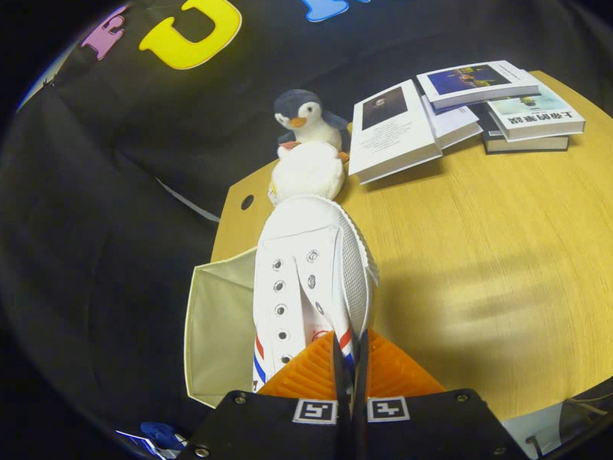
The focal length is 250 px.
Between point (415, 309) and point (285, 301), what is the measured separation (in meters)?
0.249

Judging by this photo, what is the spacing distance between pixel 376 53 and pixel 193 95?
0.561 m

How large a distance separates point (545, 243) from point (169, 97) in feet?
3.386

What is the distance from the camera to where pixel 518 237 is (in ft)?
0.852

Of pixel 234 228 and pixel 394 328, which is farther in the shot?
pixel 234 228

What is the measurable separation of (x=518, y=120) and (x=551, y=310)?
34.5 centimetres

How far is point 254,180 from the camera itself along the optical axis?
835 millimetres

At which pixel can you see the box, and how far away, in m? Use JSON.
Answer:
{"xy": [218, 325], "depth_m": 0.395}

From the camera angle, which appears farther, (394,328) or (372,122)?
(372,122)

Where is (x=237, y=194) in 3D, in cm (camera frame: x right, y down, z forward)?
(-25.3, -14.4, 86.9)

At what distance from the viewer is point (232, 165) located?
0.909 metres

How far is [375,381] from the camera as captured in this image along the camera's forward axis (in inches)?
3.31

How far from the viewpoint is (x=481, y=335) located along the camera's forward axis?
0.782ft

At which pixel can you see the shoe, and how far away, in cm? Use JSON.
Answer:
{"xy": [311, 272], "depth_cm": 14.8}

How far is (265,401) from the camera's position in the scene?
0.068 m

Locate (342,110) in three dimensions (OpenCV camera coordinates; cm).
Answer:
(9.4, -41.7, 67.2)

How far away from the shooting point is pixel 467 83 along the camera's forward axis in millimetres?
329

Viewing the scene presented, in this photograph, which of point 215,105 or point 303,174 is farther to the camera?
point 215,105

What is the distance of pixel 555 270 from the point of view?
0.658 ft
